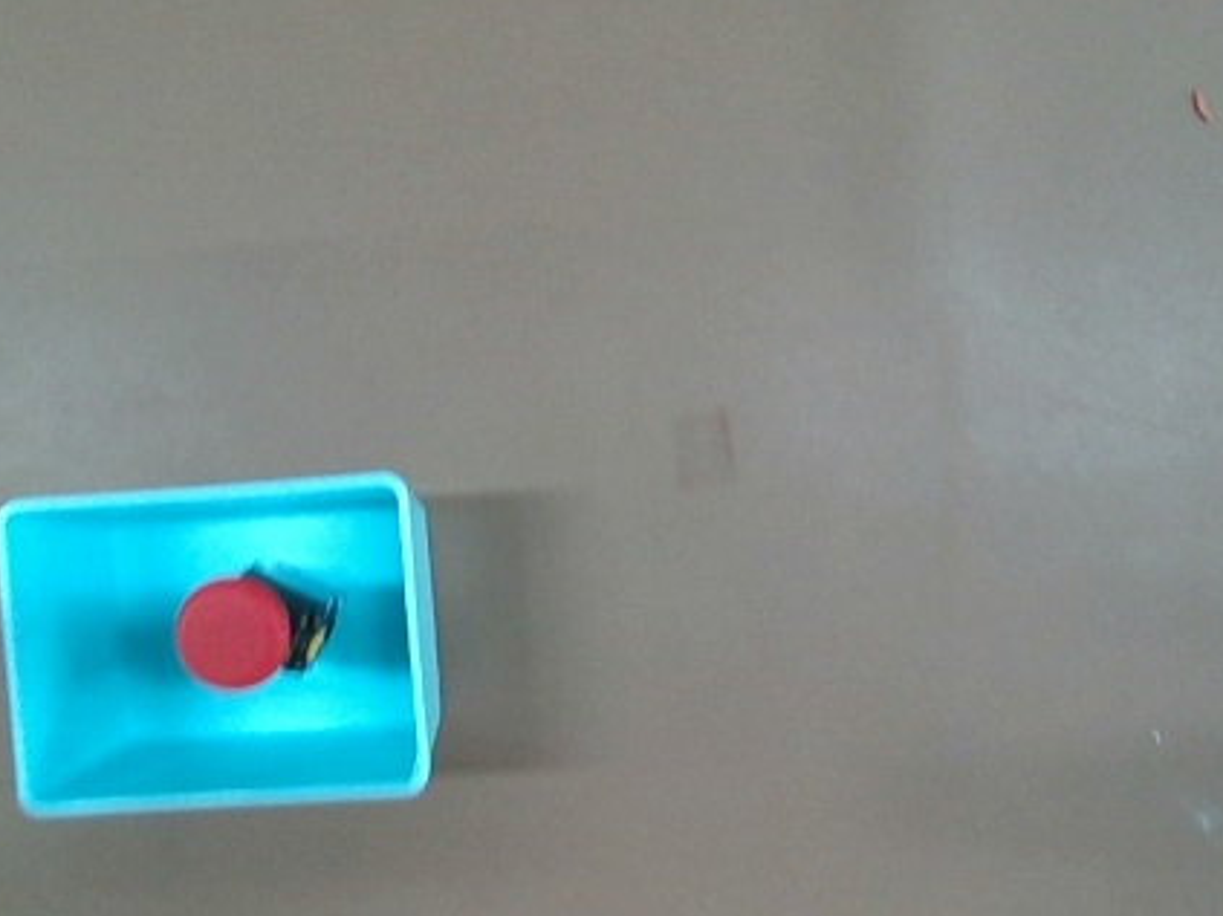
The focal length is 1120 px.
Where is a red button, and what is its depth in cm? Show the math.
Location: (238, 622)
Opposite edges: (177, 634), (290, 634)
Size in pixels = 290 − 177 = 113 px
Real size ≈ 3.8 cm
Distance = focal length × real size ÷ size in pixels = 1120 × 3.8 ÷ 113 = 37.7 cm
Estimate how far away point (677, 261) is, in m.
0.438
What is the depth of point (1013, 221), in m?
0.432
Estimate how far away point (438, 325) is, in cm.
44.3
